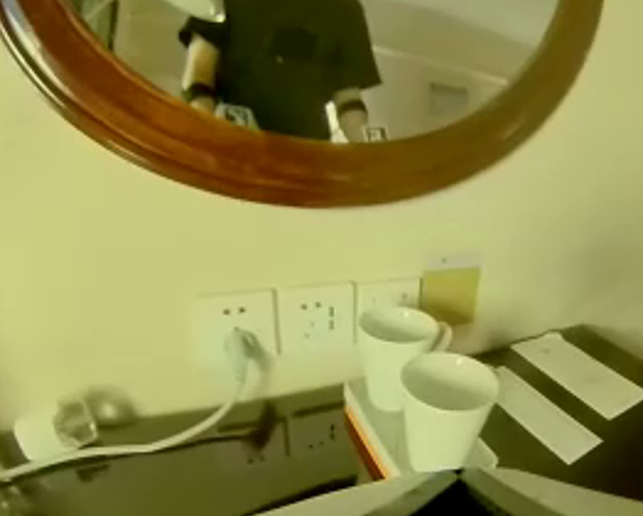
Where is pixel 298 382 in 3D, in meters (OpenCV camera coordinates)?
(-0.035, 0.161, 0.484)

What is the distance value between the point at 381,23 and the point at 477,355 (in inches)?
19.23

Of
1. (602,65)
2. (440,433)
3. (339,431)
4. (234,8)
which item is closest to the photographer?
(440,433)

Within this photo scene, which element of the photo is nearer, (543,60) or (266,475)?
(266,475)

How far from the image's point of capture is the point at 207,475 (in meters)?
0.36

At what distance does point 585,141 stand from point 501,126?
211mm

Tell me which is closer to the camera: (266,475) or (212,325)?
(266,475)

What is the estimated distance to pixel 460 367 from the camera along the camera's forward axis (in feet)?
1.02

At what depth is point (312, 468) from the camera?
1.183 ft

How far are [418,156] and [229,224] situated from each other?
22.2 cm

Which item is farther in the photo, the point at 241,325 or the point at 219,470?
the point at 241,325

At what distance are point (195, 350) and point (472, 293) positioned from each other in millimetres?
382

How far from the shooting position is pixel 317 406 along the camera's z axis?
45.7 centimetres

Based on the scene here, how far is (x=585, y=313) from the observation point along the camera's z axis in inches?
24.05

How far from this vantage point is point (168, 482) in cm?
34.6

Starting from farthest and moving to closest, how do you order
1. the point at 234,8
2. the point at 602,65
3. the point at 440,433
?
the point at 602,65 → the point at 234,8 → the point at 440,433

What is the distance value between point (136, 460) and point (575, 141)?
737 millimetres

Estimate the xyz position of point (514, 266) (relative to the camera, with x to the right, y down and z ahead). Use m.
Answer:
(0.299, 0.011, 0.526)

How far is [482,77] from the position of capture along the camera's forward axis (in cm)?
41.4

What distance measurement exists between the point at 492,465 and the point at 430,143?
35.7cm

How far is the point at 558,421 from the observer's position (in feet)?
1.22

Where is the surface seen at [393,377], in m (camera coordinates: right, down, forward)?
(0.068, 0.119, 0.355)

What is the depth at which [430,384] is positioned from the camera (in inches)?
12.45
